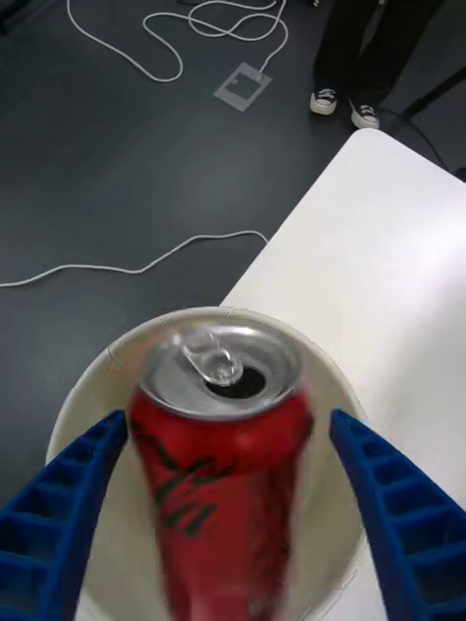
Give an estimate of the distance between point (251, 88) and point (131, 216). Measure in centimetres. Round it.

79 centimetres

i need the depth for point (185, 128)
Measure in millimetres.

1542 millimetres

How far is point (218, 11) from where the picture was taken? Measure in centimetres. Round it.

177 centimetres

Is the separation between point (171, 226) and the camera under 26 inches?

no

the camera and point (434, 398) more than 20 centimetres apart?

yes

